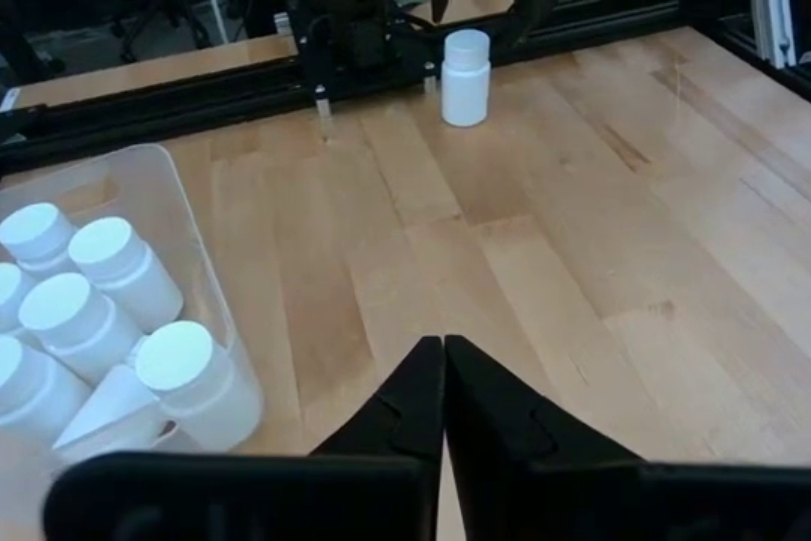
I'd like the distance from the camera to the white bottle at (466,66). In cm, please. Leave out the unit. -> 39.3
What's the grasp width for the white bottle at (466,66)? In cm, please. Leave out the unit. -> 3.8
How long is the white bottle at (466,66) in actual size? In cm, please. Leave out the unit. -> 7.5
